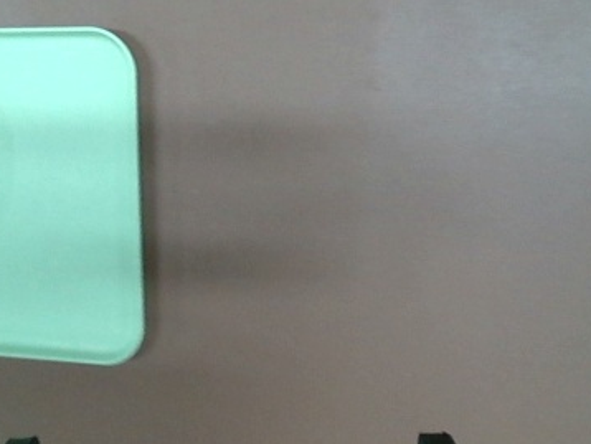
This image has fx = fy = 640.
Tell me the distance from the viewpoint to the spot at column 477, row 170. Reply in plain English. Answer: The camera sees the spot at column 477, row 170 at a depth of 46 centimetres.
Depth reading at the spot at column 228, row 421? Reply in plain English. Answer: The spot at column 228, row 421 sits 52 centimetres from the camera.
Give me the depth of the spot at column 37, row 286. Reply in plain English. Answer: The depth of the spot at column 37, row 286 is 52 centimetres.
